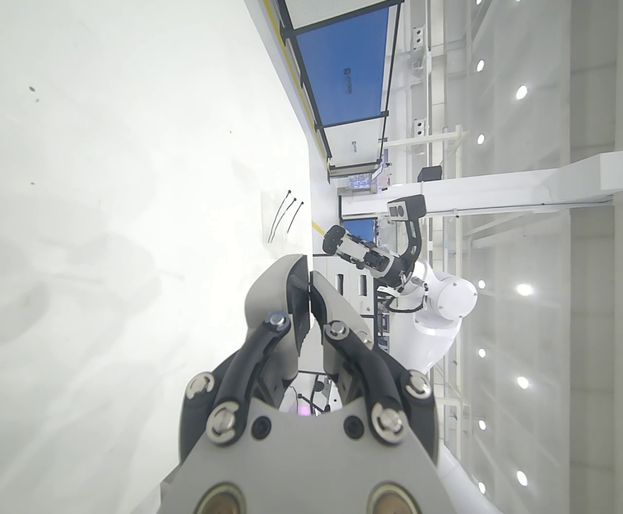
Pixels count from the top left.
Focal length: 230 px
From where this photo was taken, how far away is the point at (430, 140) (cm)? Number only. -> 388
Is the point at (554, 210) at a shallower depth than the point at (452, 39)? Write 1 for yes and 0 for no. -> 1
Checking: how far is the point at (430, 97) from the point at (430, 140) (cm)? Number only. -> 87
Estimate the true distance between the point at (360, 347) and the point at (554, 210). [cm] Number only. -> 375
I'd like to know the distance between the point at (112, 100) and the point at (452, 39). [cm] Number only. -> 599
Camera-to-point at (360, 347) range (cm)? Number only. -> 8
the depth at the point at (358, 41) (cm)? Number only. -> 189
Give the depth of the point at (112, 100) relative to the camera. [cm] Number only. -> 15
